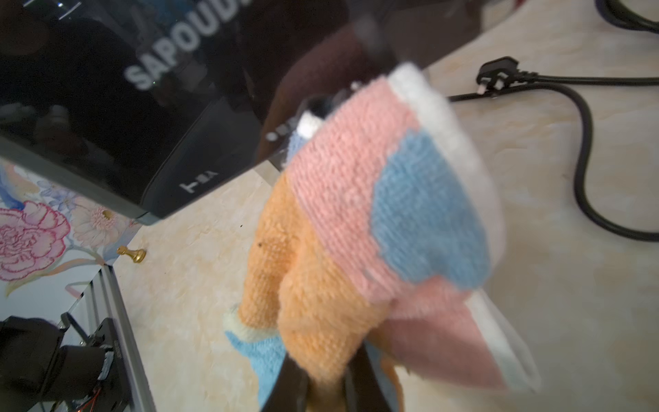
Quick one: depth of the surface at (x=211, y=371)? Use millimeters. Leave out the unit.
277
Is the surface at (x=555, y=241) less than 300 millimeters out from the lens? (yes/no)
Yes
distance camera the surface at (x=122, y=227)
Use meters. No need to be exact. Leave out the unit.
0.61
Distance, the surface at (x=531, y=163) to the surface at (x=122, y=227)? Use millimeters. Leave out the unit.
839
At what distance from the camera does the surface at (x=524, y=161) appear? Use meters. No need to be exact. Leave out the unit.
0.22
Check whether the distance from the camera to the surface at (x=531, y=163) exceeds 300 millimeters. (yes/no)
No
